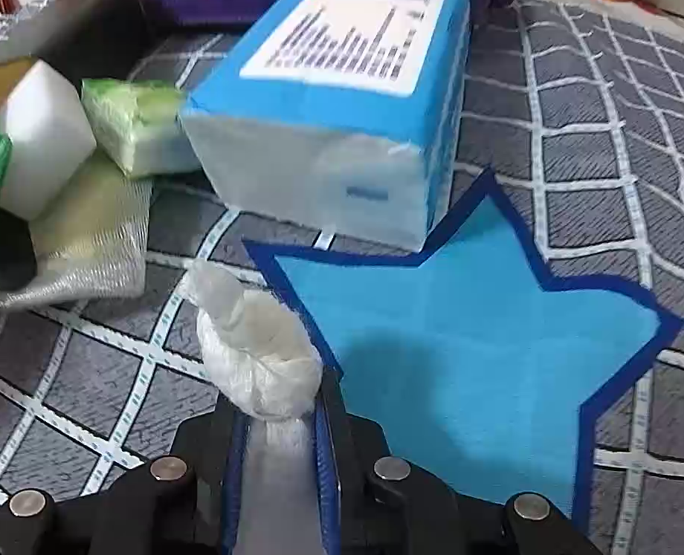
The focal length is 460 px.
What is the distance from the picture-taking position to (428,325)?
0.154 m

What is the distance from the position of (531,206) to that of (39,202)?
0.211 metres

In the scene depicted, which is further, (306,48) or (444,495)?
(306,48)

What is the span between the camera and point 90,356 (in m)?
0.155

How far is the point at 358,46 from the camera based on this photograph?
155 mm

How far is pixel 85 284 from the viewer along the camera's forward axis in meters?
0.143

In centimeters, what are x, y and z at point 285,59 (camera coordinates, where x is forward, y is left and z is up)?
(15.4, 1.9, 8.0)

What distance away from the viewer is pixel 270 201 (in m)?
0.175

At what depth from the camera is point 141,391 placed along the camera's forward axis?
0.147m

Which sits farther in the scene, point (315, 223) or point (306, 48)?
point (315, 223)

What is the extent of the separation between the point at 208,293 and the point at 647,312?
0.475ft

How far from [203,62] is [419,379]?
0.791 ft

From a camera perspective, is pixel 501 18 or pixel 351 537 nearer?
pixel 351 537

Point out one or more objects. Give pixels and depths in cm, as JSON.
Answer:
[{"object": "smaller green tissue pack", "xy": [143, 122], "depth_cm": 16.6}, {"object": "white sponge", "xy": [45, 137], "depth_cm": 15.0}, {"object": "open dark box", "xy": [76, 33], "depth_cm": 21.2}, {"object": "blue tissue pack", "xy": [335, 93], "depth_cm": 14.1}, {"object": "blue star", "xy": [477, 352], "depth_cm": 14.5}, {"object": "crumpled white wrap", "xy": [262, 352], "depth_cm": 10.2}]

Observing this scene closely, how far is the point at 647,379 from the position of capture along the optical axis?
12.9cm

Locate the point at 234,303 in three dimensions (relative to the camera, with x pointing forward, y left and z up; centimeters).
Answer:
(10.0, 2.4, -0.6)

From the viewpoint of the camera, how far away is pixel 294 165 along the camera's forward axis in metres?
0.153

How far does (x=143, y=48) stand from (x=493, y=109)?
0.798 feet
